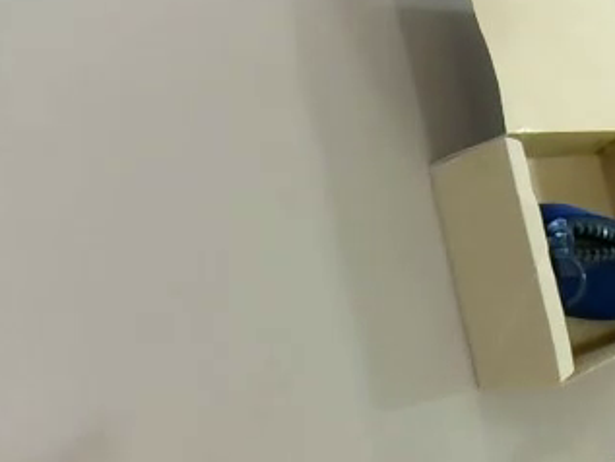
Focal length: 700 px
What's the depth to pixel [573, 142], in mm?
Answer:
590 millimetres
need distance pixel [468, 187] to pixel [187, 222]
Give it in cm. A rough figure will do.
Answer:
21 centimetres
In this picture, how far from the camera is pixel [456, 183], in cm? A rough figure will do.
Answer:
53 centimetres
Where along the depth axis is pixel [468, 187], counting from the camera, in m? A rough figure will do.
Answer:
0.52 metres
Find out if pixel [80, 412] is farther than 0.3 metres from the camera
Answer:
yes
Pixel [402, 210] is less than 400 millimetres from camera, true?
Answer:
no
